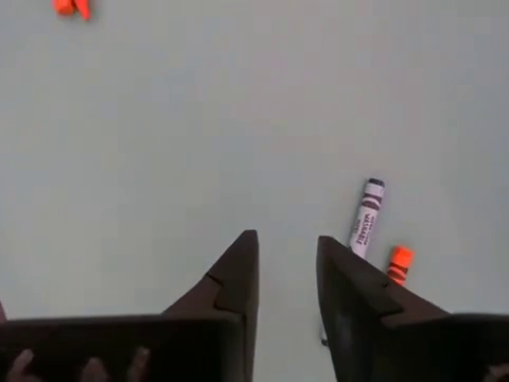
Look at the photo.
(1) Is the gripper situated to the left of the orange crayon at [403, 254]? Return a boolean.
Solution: True
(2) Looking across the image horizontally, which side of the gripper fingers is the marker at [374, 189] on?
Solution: Right
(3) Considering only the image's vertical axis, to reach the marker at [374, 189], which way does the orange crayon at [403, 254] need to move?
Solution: Up
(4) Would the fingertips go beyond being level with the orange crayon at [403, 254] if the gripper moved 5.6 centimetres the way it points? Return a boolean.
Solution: True
